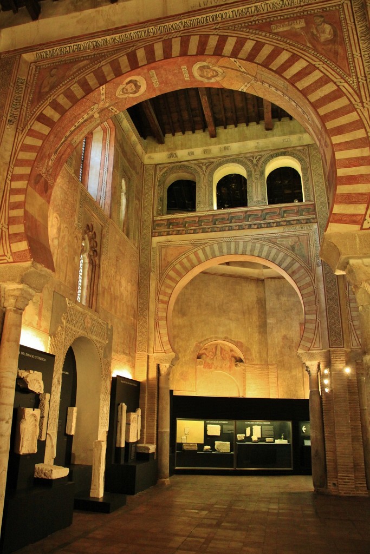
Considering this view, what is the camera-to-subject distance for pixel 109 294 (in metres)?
10.1

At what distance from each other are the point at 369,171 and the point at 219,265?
11.2 meters

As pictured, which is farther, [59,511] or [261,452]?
[261,452]

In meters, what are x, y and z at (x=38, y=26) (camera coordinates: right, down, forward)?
(-2.23, -3.84, 6.74)

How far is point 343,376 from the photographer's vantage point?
32.7 ft

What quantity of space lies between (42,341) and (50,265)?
81.3 inches

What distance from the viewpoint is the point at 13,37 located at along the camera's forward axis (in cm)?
679

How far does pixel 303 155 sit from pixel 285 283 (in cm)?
544

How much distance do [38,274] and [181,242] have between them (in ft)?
22.7

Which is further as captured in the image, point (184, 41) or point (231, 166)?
point (231, 166)

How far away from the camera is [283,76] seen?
5.55 metres

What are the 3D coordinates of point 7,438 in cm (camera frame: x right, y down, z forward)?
(-198, 181, 493)

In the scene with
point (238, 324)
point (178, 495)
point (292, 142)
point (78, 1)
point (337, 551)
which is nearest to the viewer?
point (337, 551)

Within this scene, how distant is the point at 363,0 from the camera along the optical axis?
5.63 m

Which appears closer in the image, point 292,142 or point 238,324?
point 292,142

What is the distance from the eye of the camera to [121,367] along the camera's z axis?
1045cm

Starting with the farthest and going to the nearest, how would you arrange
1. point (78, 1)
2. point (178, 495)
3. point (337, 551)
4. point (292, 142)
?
1. point (292, 142)
2. point (178, 495)
3. point (78, 1)
4. point (337, 551)

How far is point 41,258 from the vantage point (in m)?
5.56

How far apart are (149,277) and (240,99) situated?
5.45m

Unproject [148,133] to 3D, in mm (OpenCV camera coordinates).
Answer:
(-1083, -4292, 13164)

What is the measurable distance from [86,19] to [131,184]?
575 cm

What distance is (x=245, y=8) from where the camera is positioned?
605cm

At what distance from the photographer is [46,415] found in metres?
6.60
